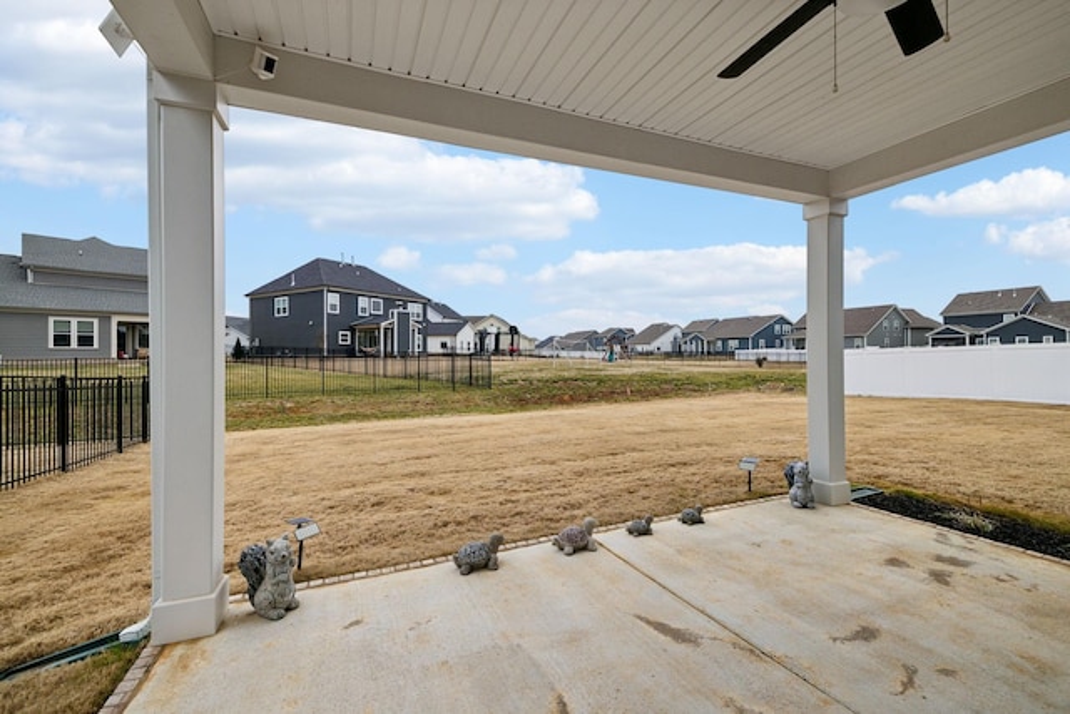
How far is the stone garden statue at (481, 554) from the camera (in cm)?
278.9
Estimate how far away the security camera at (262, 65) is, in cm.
211.3
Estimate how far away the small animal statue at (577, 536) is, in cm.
308.0
